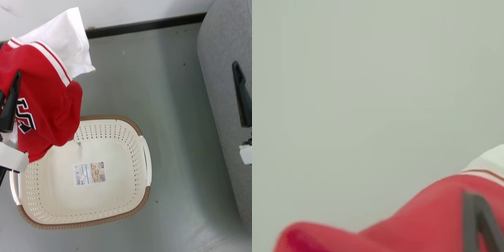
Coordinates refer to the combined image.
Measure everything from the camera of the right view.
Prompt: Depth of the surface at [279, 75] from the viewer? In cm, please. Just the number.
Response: 36.4

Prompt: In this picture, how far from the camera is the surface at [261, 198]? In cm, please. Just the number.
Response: 40.2

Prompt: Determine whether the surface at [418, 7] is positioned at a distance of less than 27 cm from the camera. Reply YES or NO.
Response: NO

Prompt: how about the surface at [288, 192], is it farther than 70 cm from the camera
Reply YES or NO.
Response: NO

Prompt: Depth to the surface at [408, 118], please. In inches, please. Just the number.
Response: 16.1

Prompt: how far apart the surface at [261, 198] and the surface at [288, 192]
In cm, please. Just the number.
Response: 2.3

